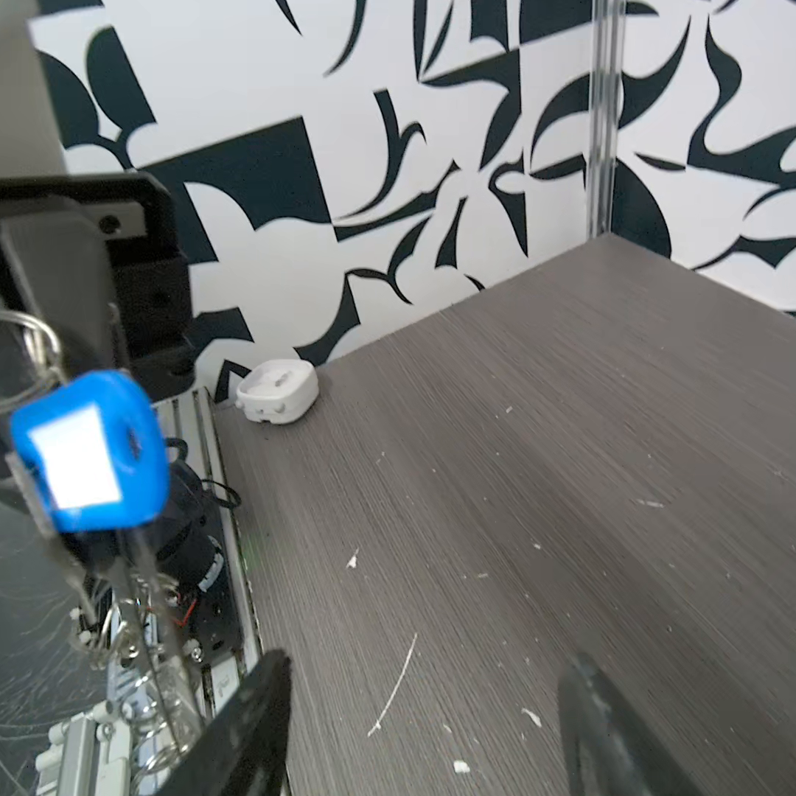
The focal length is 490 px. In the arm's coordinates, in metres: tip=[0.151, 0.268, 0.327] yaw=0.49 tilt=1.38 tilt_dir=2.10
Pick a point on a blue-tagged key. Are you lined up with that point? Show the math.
Blue-tagged key: pixel (88, 437)
Going straight down, the gripper lands: below the picture
Offset right in the picture ≈ -0.050 m
Offset up in the picture ≈ 0.021 m
Picture right, in the arm's axes = (cos(yaw), sin(yaw)) = (cos(0.49), sin(0.49)) = (0.882, 0.471)
Picture up, in the arm's axes = (-sin(yaw), cos(yaw)) = (-0.471, 0.882)
Move = offset right · picture right + offset up · picture up = -0.050 · (0.882, 0.471) + 0.021 · (-0.471, 0.882) = (-0.054, -0.005) m
New position = tip + move = (0.151, 0.268) + (-0.054, -0.005) = (0.097, 0.263) m
Distance to move = √((-0.054)² + (-0.005)²) = 0.054 m
Lined up (within 0.02 m)? 0.054 ≥ 0.02, so no
